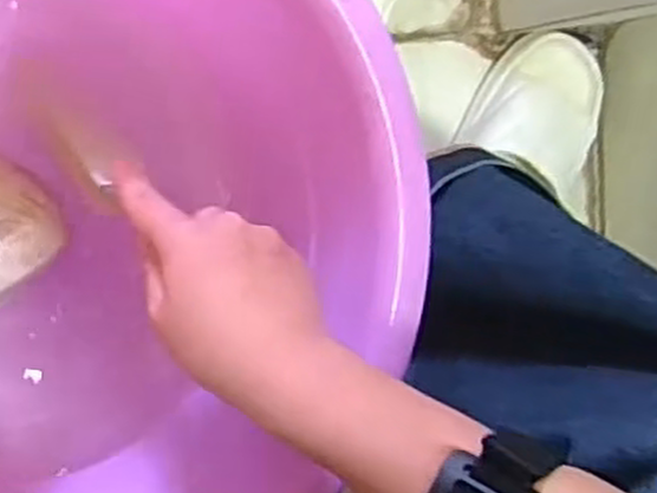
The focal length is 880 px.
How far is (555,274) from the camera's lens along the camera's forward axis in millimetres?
525

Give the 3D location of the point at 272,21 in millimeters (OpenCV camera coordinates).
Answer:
(-30, -113, 449)

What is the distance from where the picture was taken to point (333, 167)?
0.471 metres

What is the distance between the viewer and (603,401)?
0.451m

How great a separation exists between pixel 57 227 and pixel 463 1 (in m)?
0.474

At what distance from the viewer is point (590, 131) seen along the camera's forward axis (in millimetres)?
835

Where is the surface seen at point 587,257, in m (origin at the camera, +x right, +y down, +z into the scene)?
(0.128, 0.005, 0.517)

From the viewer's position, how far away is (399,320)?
0.457 meters

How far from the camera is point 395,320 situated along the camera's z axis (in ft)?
1.498

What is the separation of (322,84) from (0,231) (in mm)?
179

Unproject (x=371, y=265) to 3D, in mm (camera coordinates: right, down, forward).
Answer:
(17, 9, 452)

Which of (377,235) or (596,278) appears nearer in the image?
(377,235)

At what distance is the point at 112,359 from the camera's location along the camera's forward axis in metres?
0.551

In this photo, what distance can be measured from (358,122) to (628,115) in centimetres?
46.7

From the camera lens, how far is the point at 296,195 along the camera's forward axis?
50.3 centimetres

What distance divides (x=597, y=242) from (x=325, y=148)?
0.153 meters

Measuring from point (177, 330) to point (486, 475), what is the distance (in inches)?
5.28

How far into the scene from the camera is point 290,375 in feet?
1.196

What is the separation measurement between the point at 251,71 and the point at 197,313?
159 mm
